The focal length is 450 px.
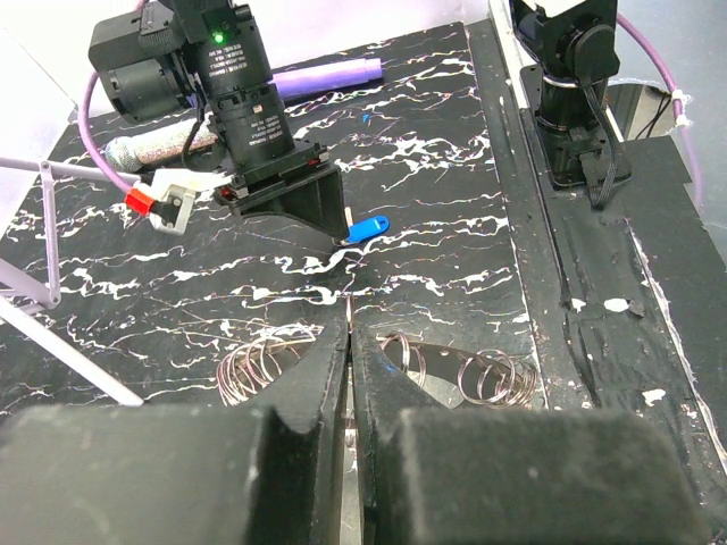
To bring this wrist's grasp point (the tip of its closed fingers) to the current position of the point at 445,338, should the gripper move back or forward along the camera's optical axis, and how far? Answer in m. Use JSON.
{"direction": "forward", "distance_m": 0.232}

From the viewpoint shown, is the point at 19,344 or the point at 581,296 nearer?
the point at 581,296

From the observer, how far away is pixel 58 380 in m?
0.47

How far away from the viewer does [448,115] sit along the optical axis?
536mm

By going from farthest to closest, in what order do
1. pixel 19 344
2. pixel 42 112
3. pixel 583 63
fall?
pixel 42 112 → pixel 19 344 → pixel 583 63

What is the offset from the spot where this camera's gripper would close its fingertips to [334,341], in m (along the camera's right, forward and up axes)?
(-0.004, -0.027, 0.000)

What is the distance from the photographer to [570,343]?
1.171 feet

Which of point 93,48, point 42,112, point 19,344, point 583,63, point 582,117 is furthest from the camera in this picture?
point 42,112

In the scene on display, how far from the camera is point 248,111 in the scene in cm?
32.8

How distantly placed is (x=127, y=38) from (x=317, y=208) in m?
0.19

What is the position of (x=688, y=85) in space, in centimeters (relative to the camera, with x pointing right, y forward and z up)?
(35.0, 46.1, 20.0)

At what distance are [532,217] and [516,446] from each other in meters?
0.43

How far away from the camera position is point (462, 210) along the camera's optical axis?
17.75 inches

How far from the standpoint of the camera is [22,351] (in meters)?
0.51

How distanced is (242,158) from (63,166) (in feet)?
0.92

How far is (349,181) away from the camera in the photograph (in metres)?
0.52

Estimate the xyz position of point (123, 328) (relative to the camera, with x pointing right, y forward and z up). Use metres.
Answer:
(-0.256, 0.488, -0.058)

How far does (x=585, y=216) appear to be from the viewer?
0.41 meters

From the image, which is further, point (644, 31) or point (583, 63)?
point (644, 31)

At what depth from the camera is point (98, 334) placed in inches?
19.44

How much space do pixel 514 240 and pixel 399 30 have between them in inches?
16.74

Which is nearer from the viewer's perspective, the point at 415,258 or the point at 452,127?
the point at 415,258

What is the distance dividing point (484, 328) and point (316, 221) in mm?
176

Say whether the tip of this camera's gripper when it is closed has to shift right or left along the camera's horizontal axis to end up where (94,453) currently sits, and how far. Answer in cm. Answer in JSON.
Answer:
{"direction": "left", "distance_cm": 1.7}

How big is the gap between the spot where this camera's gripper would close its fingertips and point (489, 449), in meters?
0.12

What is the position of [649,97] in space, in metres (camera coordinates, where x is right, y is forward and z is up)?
(0.314, 0.469, 0.191)

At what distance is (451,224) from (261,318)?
0.694 ft
